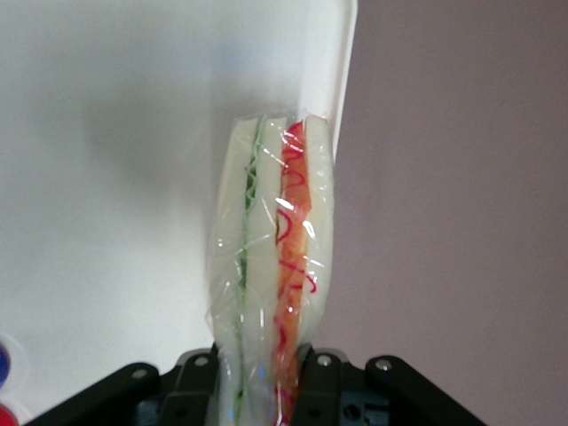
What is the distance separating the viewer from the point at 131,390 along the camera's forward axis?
0.096 m

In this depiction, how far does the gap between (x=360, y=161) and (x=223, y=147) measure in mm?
93

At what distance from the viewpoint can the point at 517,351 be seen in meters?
0.285

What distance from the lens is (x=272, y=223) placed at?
0.127 metres

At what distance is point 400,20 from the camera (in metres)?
0.217

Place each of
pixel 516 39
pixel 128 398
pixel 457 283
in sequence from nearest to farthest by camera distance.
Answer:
pixel 128 398
pixel 516 39
pixel 457 283

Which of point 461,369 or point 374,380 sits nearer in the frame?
point 374,380

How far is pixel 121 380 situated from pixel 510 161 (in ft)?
0.888

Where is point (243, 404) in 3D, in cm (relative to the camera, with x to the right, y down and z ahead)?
(-1.5, 6.5, 11.6)

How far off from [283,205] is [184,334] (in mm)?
170

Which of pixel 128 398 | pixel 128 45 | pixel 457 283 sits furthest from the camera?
pixel 457 283

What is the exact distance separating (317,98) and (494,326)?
0.756 ft

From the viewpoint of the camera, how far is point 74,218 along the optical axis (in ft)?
0.740

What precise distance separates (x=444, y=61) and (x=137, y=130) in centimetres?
20.6

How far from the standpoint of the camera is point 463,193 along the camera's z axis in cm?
24.8

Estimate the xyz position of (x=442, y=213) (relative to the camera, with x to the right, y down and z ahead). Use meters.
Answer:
(0.113, 0.000, 0.250)

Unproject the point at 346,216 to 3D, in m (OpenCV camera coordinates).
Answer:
(0.042, 0.002, 0.243)

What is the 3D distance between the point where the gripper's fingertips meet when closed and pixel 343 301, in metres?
0.116

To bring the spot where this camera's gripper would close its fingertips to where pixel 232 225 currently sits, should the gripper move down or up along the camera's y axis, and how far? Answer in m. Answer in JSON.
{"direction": "up", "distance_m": 0.049}

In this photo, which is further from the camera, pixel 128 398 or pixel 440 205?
pixel 440 205

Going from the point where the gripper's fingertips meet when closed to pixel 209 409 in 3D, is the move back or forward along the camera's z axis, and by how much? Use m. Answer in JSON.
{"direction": "back", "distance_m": 0.061}

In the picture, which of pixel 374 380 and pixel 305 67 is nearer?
pixel 374 380

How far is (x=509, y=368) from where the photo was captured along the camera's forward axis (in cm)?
28.8

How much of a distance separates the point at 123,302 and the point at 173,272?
42 mm

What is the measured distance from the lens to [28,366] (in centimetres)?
24.6

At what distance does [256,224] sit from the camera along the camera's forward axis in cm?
12.7

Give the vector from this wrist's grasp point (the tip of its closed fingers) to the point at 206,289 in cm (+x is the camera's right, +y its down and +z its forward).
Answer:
(-4.9, 0.1, 9.0)
